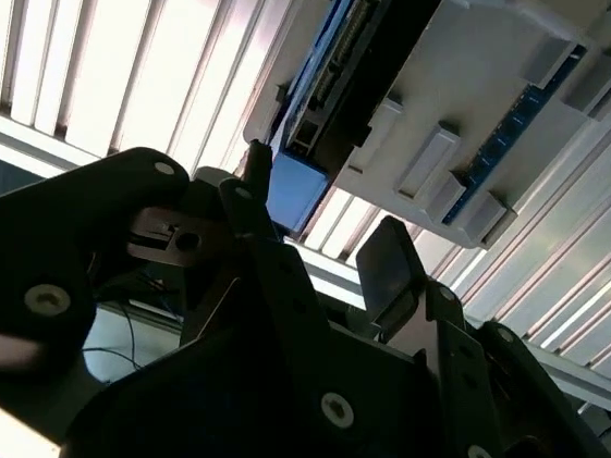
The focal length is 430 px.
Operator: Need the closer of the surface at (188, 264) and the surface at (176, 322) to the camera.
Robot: The surface at (188, 264).
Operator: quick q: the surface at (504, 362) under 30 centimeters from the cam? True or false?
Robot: True.
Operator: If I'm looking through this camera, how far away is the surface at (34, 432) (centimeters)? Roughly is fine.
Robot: About 6 centimeters.
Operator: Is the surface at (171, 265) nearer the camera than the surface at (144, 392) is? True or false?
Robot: False.
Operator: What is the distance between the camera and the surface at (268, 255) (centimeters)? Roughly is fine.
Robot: About 9 centimeters.
